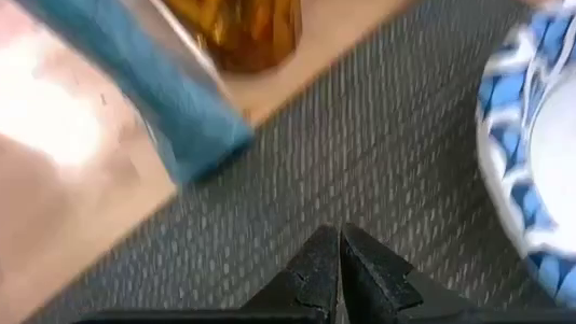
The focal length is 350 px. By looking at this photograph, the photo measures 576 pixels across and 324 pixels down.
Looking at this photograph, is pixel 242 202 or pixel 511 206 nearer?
pixel 511 206

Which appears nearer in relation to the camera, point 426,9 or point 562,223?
point 562,223

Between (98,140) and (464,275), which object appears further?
(98,140)

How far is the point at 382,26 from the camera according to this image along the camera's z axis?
0.22 metres

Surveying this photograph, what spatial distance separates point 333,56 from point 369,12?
4.0cm

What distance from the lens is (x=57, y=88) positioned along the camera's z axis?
0.829 feet

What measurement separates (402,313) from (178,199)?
0.548 ft

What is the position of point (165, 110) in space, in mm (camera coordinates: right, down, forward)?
(-52, -22, 154)

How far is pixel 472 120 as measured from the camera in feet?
0.60

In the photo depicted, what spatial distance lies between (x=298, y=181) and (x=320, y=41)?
0.09m

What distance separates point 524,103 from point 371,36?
103 mm

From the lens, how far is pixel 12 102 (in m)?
0.26

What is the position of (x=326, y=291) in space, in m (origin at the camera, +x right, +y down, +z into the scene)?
(0.007, 0.024, 0.063)

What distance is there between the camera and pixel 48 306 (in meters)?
0.19

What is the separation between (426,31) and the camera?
0.684 ft

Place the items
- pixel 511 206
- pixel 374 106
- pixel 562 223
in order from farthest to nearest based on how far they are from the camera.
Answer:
1. pixel 374 106
2. pixel 562 223
3. pixel 511 206

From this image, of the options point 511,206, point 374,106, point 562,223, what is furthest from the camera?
point 374,106

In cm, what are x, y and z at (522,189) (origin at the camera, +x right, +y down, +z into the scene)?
(8.6, 1.0, 12.2)

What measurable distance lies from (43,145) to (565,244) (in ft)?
0.94

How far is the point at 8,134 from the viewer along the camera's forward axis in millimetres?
247

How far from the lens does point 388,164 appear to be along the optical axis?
0.598 ft

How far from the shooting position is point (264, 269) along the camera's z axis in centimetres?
17.6

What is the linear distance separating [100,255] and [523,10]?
0.28 m
